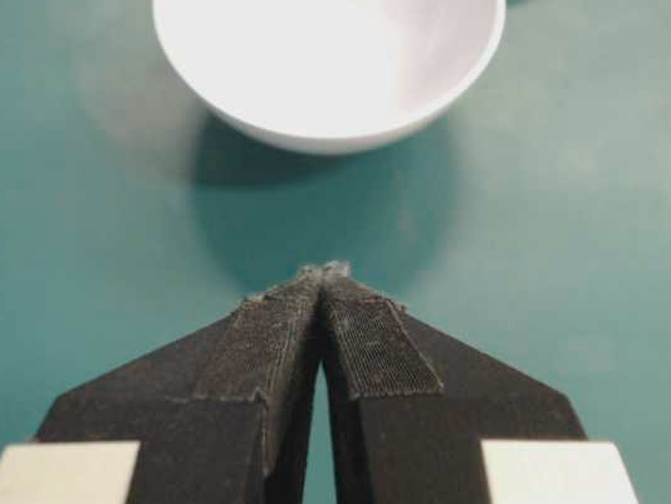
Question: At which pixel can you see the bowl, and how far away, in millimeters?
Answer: (327, 44), 362 mm

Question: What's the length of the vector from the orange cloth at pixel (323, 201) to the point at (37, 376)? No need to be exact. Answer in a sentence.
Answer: This image doesn't seem to have an orange cloth in it.

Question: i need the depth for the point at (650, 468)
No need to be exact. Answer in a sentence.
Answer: The scene depth at the point at (650, 468) is 266 mm.

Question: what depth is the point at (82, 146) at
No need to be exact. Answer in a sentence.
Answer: The distance from the camera to the point at (82, 146) is 338 mm.

